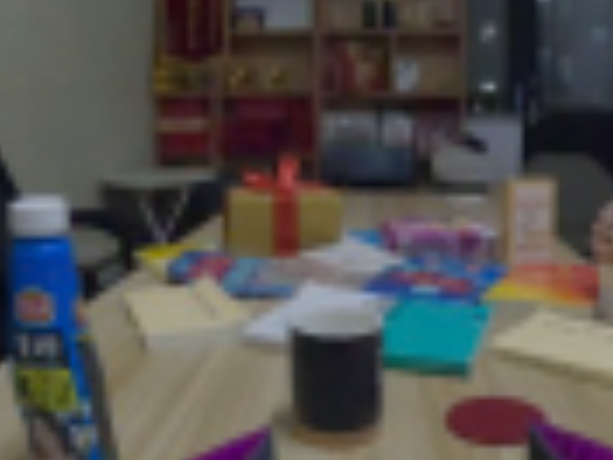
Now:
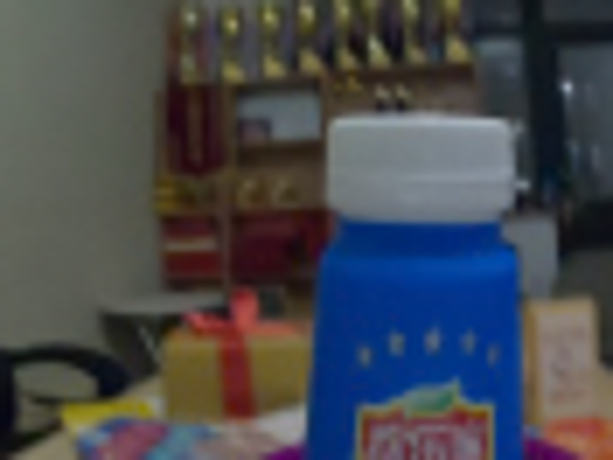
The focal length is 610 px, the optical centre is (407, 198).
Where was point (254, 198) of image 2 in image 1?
[245, 83]
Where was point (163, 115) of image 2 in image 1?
[163, 2]
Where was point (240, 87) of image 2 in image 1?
out of view
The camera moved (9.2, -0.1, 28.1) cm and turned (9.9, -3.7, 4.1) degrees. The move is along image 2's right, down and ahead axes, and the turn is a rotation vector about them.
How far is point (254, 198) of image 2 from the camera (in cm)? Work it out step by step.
Same point in image 1: (245, 83)
Lens distortion: too large to triangulate
Depth ≈ 328.3 cm
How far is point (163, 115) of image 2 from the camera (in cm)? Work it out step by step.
Same point in image 1: (163, 2)
Lens distortion: too large to triangulate
Depth ≈ 327.4 cm
